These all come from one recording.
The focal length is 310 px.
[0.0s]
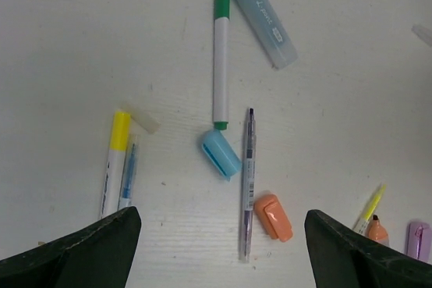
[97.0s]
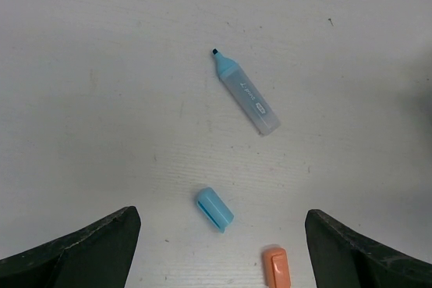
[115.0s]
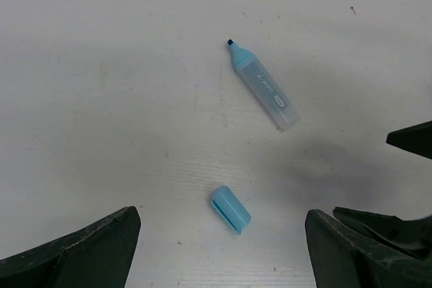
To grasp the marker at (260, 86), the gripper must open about 23mm.
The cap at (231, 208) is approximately 21mm in width.
